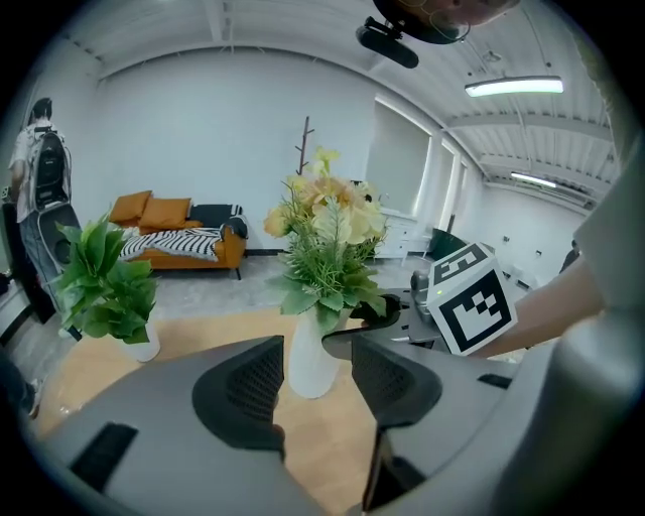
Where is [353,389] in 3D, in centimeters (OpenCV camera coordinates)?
(6.6, 27.9, 27.2)

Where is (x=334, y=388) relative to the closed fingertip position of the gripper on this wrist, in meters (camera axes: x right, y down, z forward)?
(0.015, 0.219, 0.162)

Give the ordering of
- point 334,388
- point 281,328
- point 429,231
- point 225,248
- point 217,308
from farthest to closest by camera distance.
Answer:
point 429,231, point 225,248, point 217,308, point 281,328, point 334,388

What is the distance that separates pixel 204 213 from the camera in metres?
1.353

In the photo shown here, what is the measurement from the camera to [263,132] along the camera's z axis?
1290 millimetres

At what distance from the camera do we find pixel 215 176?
130.8 centimetres

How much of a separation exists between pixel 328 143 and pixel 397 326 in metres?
2.042

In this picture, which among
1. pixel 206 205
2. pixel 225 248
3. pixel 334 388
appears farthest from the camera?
pixel 206 205

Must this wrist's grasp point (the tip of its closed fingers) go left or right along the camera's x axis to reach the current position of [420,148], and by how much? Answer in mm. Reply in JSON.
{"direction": "right", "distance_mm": 1721}

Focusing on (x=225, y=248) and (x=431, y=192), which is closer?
(x=225, y=248)

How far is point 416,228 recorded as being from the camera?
2.610m

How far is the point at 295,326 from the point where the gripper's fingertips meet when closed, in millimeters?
347

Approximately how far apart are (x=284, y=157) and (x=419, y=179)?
2356 millimetres

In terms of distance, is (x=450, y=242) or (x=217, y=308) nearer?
(x=217, y=308)

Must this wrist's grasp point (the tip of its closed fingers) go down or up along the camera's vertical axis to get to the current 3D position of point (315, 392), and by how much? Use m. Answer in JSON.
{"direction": "down", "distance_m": 0.191}

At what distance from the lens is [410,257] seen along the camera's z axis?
104.33 inches

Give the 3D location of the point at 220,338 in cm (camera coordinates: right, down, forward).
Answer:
(-26.5, 19.6, 32.5)

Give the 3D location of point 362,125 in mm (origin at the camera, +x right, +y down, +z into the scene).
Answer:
(511, -1792, 1563)

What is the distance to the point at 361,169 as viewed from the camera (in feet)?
5.959

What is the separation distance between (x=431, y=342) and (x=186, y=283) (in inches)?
64.19

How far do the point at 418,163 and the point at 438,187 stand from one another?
79.3 centimetres

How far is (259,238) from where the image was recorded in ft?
5.805

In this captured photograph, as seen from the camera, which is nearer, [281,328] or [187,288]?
[281,328]

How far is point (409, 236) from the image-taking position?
2.008 meters

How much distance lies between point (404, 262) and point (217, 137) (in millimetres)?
2936

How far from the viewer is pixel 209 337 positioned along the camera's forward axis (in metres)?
0.317

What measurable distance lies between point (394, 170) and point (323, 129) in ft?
4.128
